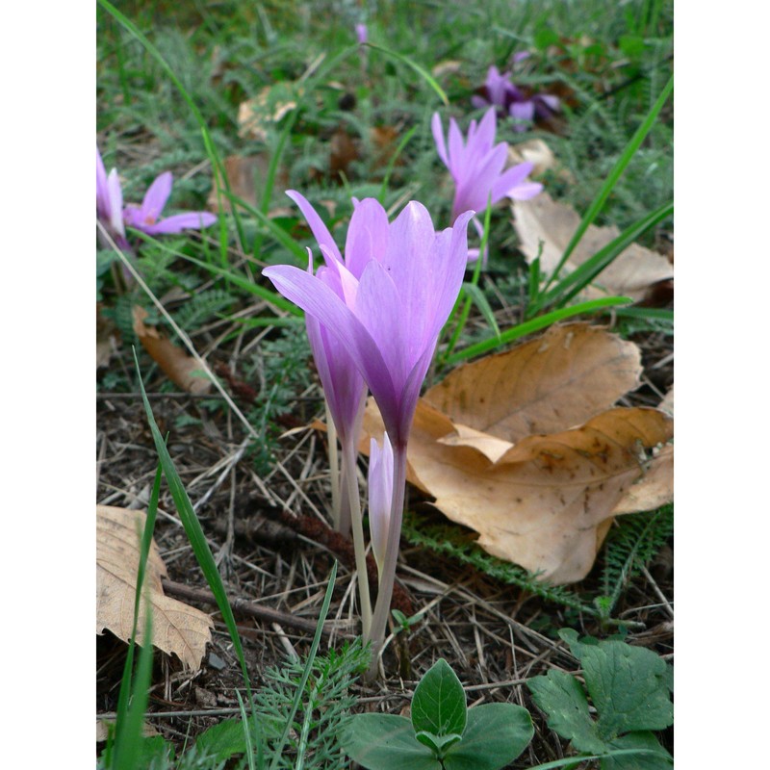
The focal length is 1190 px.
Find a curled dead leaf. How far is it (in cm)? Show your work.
Pixel: (541, 448)
Edges: (362, 450), (671, 436)
Size in pixels = sqrt((671 - 362)^2 + (450 - 436)^2) = 309 px
Physical size: about 11.1 cm
Distance = focal length * physical size / size in pixels = 1190 * 11.1 / 309 = 42.7 cm
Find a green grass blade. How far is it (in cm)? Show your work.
Pixel: (194, 531)
Edges: (134, 352), (249, 699)
Size in pixels = sqrt((249 - 134)^2 + (699 - 352)^2) = 366 px
Physical size: about 9.7 cm
Distance = focal length * physical size / size in pixels = 1190 * 9.7 / 366 = 31.5 cm
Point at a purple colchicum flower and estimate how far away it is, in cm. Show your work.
Pixel: (386, 326)
Edges: (374, 657), (378, 203)
Size in pixels = sqrt((378 - 374)^2 + (657 - 203)^2) = 454 px
Physical size: about 12.2 cm
Distance = focal length * physical size / size in pixels = 1190 * 12.2 / 454 = 32.0 cm
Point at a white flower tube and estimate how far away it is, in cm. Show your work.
Pixel: (380, 497)
Edges: (380, 579), (386, 433)
Size in pixels = sqrt((386 - 380)^2 + (579 - 433)^2) = 146 px
Physical size: about 4.4 cm
Distance = focal length * physical size / size in pixels = 1190 * 4.4 / 146 = 35.9 cm
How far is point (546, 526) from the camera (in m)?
0.416
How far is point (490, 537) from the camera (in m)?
0.406
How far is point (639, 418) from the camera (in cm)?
42.2
